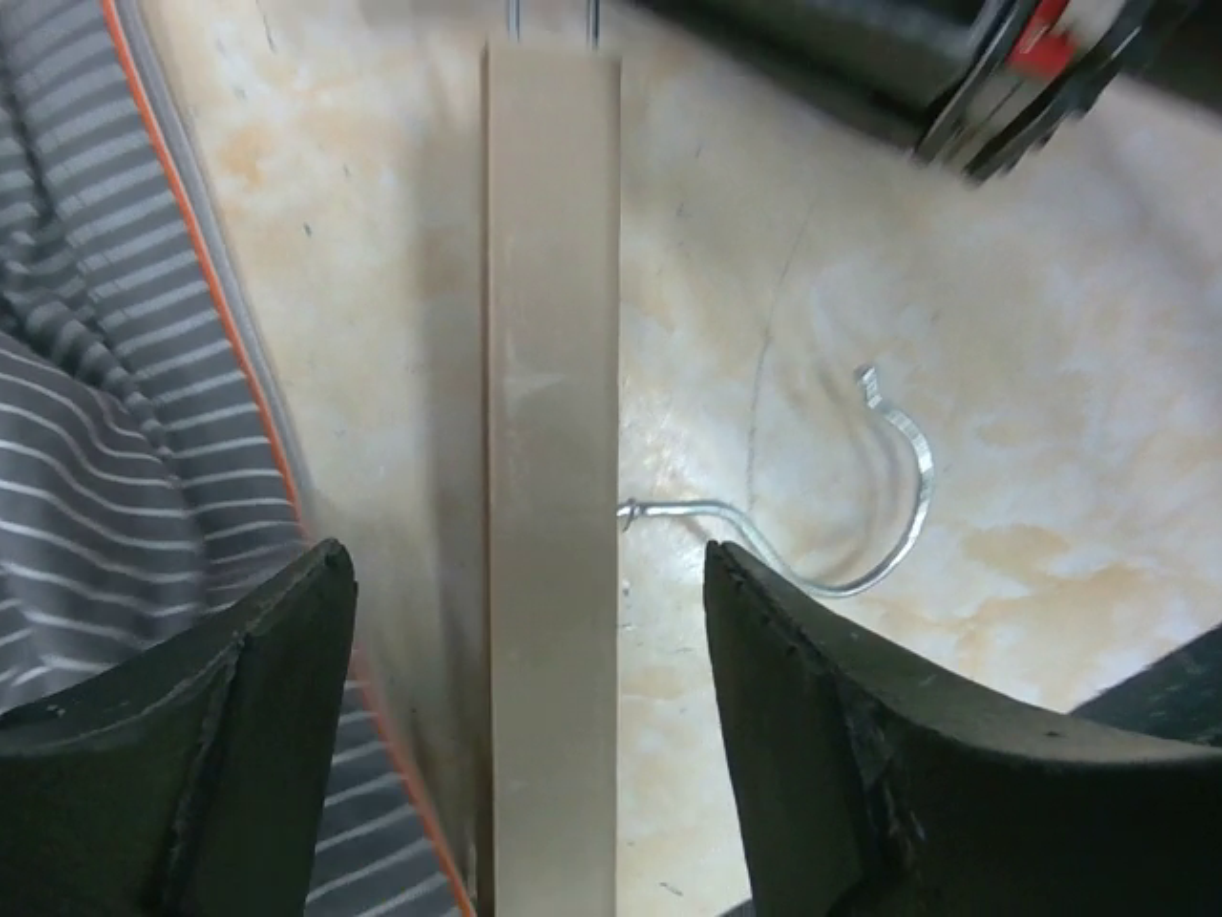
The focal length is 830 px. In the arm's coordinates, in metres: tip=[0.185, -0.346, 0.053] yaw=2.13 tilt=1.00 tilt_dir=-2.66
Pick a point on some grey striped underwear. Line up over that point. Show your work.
Grey striped underwear: pixel (0, 495)
Spot straight below the gripper: (516, 565)
Offset right in the image ≈ -0.096 m
Offset up in the image ≈ 0.012 m
Image right, in the arm's axes = (cos(yaw), sin(yaw)) = (cos(2.13), sin(2.13)) = (-0.531, 0.848)
Image up, in the arm's axes = (-sin(yaw), cos(yaw)) = (-0.848, -0.531)
Move = offset right · image right + offset up · image up = -0.096 · (-0.531, 0.848) + 0.012 · (-0.848, -0.531) = (0.041, -0.088) m
Goal = tip + move = (0.185, -0.346) + (0.041, -0.088) = (0.226, -0.434) m
Length of the move = √(0.041² + (-0.088)²) = 0.097 m
Already lined up (within 0.02 m)? 0.097 ≥ 0.02, so no
